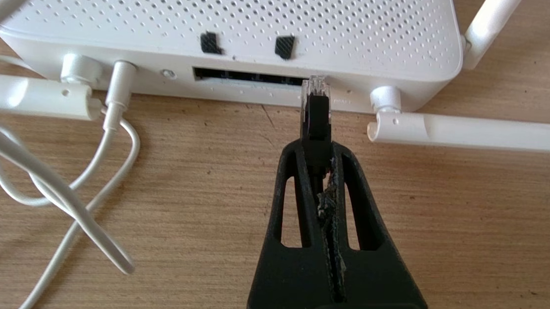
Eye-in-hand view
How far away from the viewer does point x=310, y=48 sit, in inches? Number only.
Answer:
5.9
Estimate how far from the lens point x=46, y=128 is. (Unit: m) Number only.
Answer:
0.161
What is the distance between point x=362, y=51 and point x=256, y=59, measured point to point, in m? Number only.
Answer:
0.051
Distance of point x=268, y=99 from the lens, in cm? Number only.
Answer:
17.1
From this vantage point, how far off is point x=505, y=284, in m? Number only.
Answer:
0.157
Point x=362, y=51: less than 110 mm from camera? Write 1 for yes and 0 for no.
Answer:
0
